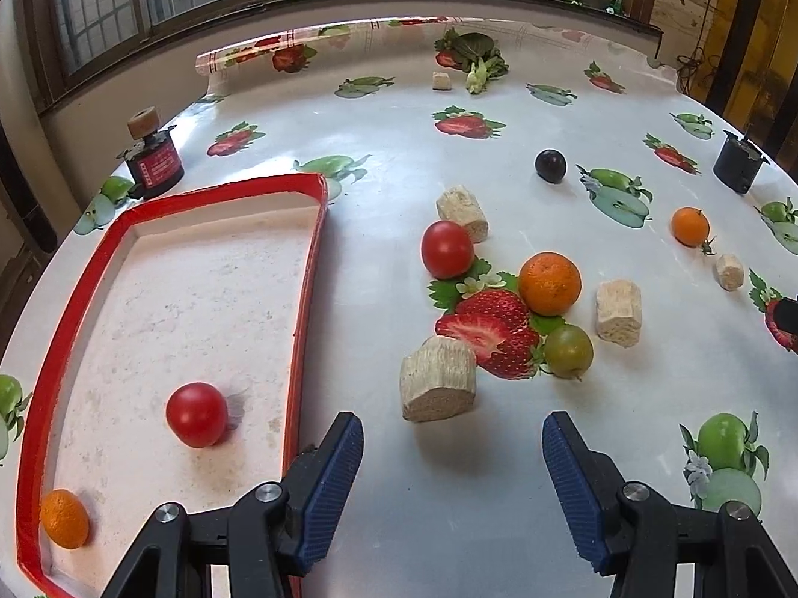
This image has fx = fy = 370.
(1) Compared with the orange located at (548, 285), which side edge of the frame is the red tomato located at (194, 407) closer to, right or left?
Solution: left
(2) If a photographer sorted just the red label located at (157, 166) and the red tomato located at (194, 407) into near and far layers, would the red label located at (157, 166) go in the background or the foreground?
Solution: the background
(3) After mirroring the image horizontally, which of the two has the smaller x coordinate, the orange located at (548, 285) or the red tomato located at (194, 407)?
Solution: the orange
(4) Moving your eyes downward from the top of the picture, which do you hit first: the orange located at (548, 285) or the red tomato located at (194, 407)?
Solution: the orange
